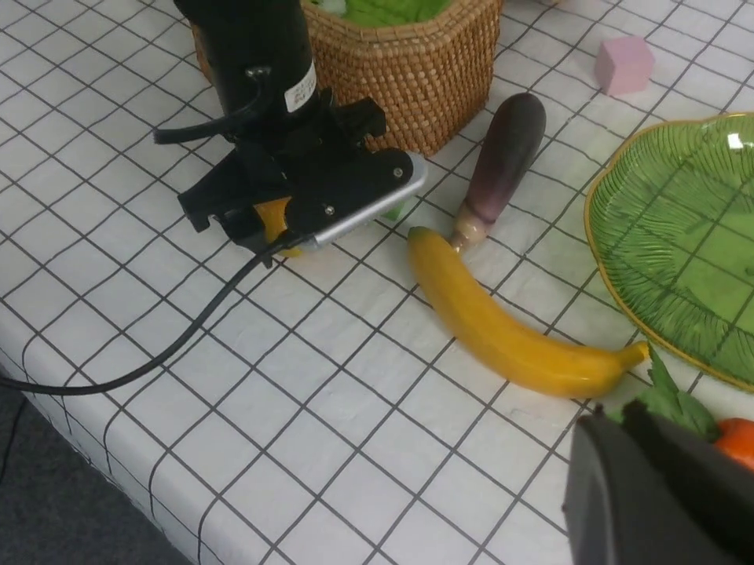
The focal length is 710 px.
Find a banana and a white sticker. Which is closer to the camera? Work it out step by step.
Banana: at (563, 369), depth ≈ 45.9 cm
White sticker: at (298, 95), depth ≈ 39.8 cm
Compare the depths: 39.8 < 45.9
Answer: white sticker
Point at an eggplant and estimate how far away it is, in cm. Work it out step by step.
Pixel: (514, 136)
Edges: (475, 165), (519, 182)
Size in pixels = √((519 − 475)² + (182 − 165)²) = 47 px
Real size ≈ 3.7 cm
Distance = focal length × real size ÷ size in pixels = 710 × 3.7 ÷ 47 = 55.9 cm
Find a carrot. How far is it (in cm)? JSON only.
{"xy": [748, 442], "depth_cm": 41.6}
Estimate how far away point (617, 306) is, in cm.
47.8
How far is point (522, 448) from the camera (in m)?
0.462
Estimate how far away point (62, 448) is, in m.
1.308
